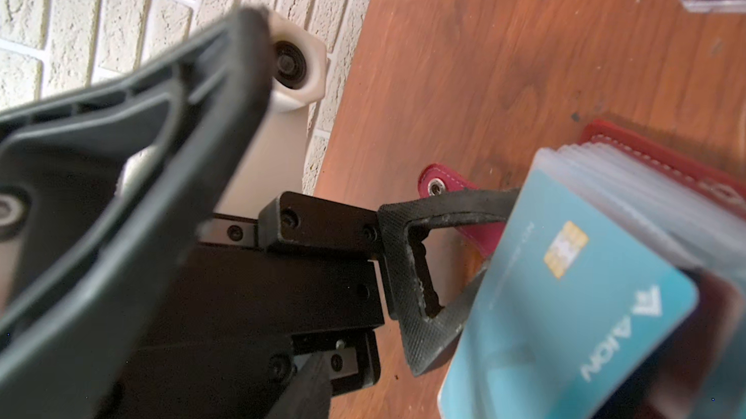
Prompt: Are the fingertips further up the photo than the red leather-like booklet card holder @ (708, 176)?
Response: No.

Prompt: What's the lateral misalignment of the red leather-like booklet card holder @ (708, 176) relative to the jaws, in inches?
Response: 3 inches right, approximately.

